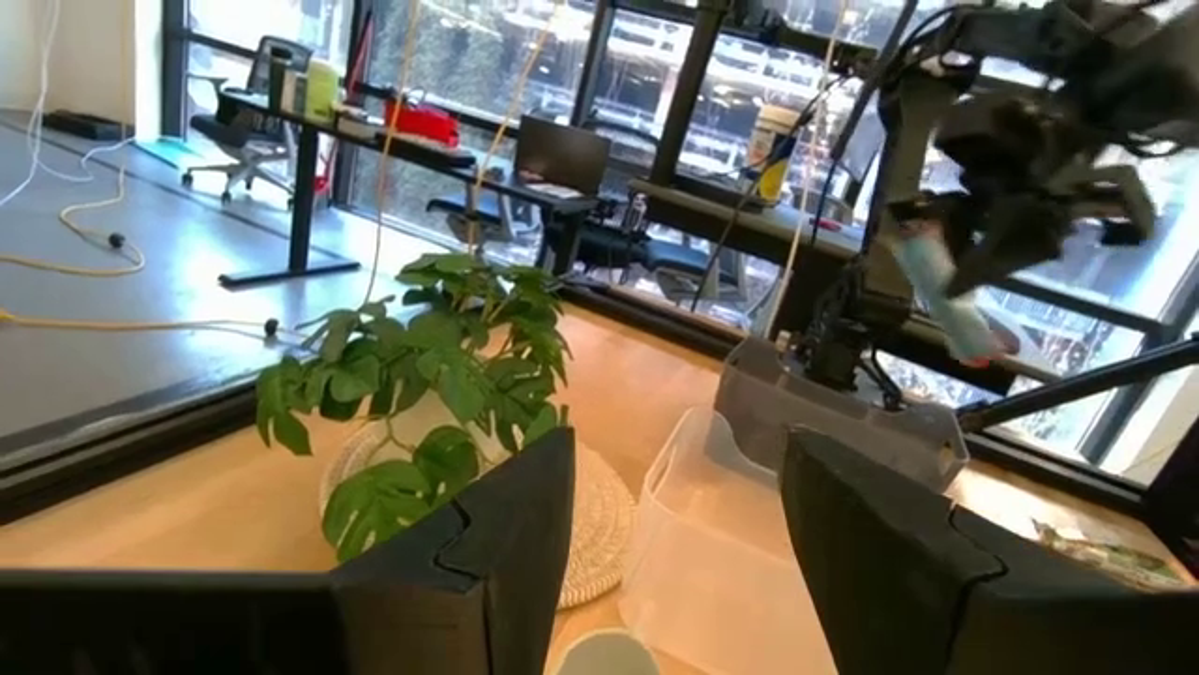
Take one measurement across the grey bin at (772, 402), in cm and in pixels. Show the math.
Actual size ≈ 18.5 cm
Opposite edges: (720, 387), (953, 473)
Apparent size = √((953 − 720)² + (473 − 387)²) = 248 px
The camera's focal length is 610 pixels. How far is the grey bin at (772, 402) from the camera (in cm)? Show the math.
Depth = focal length × actual size ÷ apparent size = 610 × 18.5 ÷ 248 = 45.5 cm
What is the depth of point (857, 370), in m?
0.69
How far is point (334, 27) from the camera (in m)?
3.29
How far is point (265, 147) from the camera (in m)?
3.40
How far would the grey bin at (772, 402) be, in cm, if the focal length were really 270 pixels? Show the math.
Depth = focal length × actual size ÷ apparent size = 270 × 18.5 ÷ 248 = 20.1 cm
